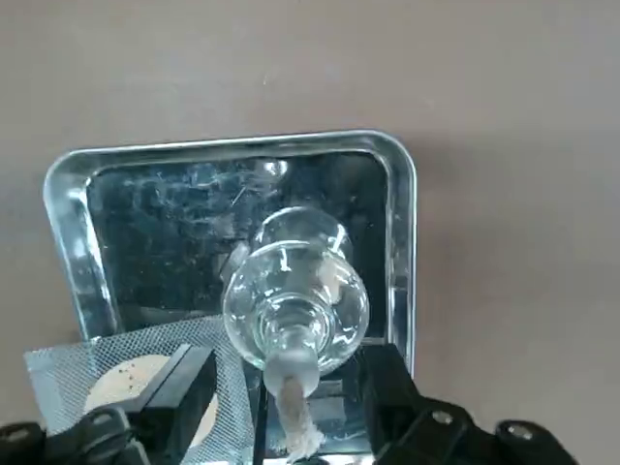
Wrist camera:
In terms of distance to the camera, between pixel (197, 315) and pixel (165, 34) the larger belongs to pixel (197, 315).
From where the picture was taken, pixel (509, 29) is about 7.9 inches away.
In camera coordinates, the shiny metal tray at (401, 242) has a depth of 8.8 inches.
Between pixel (308, 46) and pixel (420, 331), the object deeper in the scene is pixel (420, 331).
Looking through the camera, pixel (153, 181) is about 8.8 inches away.
The z-distance from the camera to pixel (503, 212) is 9.0 inches.
